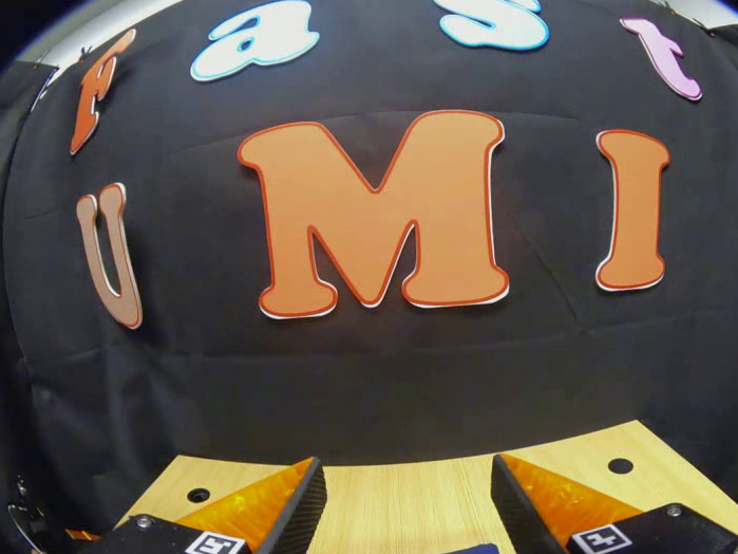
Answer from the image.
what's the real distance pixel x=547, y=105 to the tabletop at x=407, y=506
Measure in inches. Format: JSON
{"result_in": 30.2}
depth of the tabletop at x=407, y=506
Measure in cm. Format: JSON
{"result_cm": 45.2}
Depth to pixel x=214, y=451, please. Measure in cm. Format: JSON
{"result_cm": 59.7}
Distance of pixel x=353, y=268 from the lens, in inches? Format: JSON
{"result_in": 18.1}
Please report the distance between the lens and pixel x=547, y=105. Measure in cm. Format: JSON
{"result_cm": 38.5}
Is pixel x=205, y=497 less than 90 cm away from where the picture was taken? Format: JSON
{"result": true}
